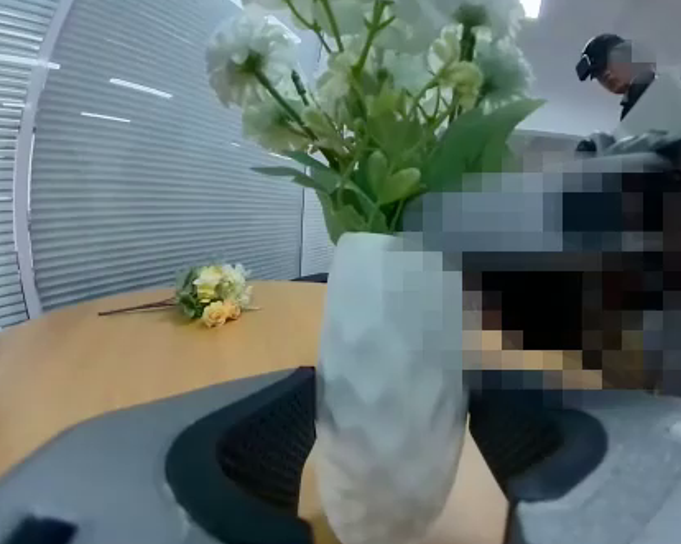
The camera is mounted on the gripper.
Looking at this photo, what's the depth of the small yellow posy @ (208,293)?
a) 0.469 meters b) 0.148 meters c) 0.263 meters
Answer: a)
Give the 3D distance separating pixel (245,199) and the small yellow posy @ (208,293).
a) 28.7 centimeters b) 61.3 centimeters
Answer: b)
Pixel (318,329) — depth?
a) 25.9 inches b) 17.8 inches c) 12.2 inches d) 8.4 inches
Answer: b)
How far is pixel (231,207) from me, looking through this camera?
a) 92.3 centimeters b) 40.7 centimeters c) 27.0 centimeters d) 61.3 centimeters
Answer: a)
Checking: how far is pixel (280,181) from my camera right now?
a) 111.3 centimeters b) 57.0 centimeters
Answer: a)
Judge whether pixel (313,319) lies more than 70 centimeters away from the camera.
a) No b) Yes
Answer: a)
